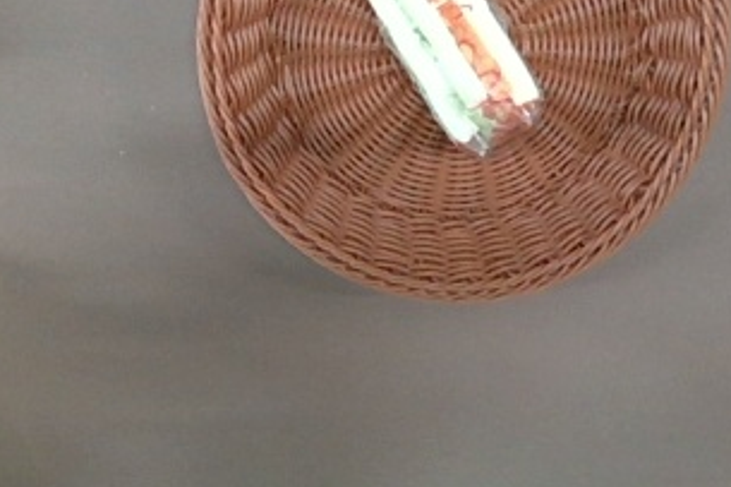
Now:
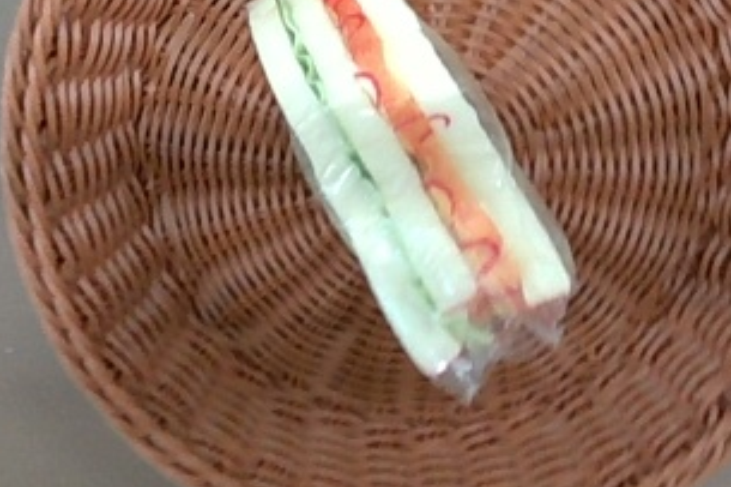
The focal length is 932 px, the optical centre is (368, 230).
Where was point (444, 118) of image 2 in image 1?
[469, 7]
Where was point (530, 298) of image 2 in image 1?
[517, 101]
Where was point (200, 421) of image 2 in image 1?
[309, 209]
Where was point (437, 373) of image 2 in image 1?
[465, 141]
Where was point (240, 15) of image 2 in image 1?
out of view
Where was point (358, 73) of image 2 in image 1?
out of view
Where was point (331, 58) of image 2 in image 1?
out of view
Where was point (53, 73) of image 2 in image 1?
out of view
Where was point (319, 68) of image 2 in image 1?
out of view
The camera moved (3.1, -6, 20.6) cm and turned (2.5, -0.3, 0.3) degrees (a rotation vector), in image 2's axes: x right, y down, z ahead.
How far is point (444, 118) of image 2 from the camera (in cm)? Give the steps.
In image 1: (469, 7)
Lens distortion: small
With the camera's turn undone = (469, 7) rotated by (-2.5, 0.3, -0.3) degrees = (472, 49)
Shift in y = 49 - 118 = -69 px
Pixels from centre = 49 - 230 = -181 px
Depth = (focal length * move down - pixels from centre * move ahead) / shift = (932 * (-6) - (-181) * 20.6) / (-69) = (-5592 - (-3728.6)) / (-69) = -1863.4 / (-69) = 27.0 cm
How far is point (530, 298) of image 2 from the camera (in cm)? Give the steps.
In image 1: (517, 101)
Lens distortion: small
With the camera's turn undone = (517, 101) rotated by (-2.5, 0.3, -0.3) degrees = (521, 141)
Shift in y = 141 - 298 = -157 px
Pixels from centre = 141 - 230 = -89 px
Depth = (focal length * move down - pixels from centre * move ahead) / shift = (932 * (-6) - (-89) * 20.6) / (-157) = (-5592 - (-1833.4)) / (-157) = -3758.6 / (-157) = 23.9 cm
